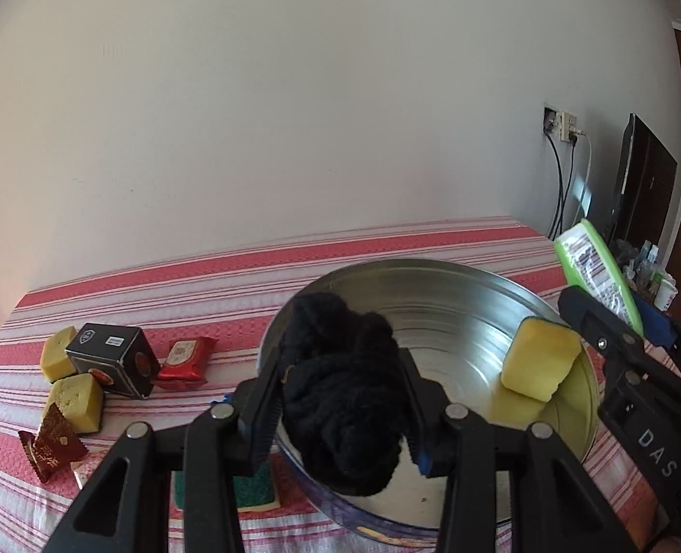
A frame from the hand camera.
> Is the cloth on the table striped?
Yes, it's striped.
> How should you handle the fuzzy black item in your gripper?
Hold it with a gentle but steady grip, so the soft material doesn't snag or slip out.
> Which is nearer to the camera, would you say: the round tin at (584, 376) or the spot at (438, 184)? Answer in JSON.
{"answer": "round tin at (584, 376)"}
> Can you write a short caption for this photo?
Two robot grippers hold items near a large round metal tin on a table, with sponges and small packages around.
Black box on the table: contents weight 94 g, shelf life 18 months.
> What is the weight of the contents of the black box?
The contents of the black box weigh 94 g.
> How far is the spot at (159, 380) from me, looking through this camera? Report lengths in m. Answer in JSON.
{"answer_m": 0.214}
